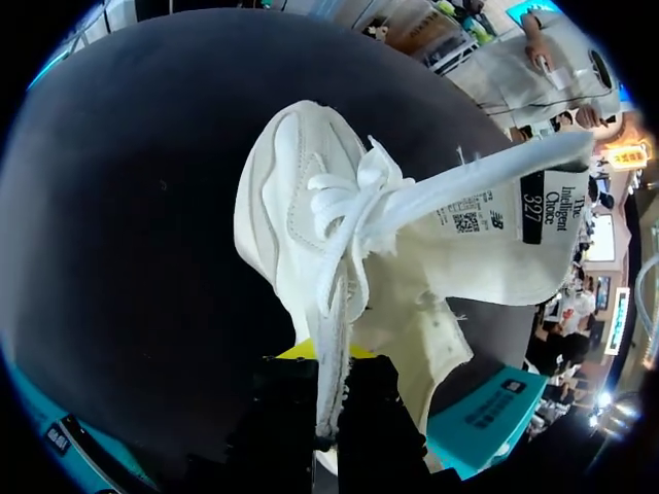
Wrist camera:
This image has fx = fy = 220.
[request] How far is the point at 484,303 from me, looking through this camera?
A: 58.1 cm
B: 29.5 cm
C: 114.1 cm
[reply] B
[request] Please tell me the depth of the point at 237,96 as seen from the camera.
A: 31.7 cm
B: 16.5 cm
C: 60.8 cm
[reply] B
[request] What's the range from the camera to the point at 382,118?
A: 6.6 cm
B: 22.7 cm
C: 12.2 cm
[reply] B
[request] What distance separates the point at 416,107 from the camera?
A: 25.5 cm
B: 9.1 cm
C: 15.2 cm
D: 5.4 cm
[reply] A
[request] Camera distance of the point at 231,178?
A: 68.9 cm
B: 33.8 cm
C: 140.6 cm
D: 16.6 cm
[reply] D
